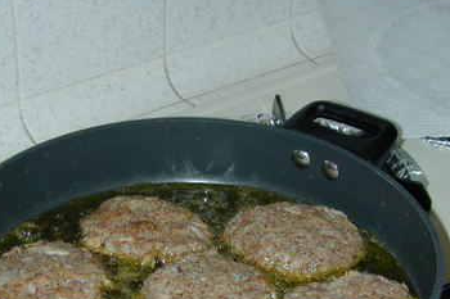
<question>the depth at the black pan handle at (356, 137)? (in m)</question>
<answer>0.762 metres</answer>
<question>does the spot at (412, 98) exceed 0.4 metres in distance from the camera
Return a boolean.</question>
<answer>True</answer>
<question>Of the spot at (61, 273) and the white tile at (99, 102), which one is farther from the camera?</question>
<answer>The white tile at (99, 102)</answer>
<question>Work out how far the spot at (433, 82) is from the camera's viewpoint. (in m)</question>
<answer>0.900 metres</answer>
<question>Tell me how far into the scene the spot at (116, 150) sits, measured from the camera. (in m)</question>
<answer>0.762 metres</answer>
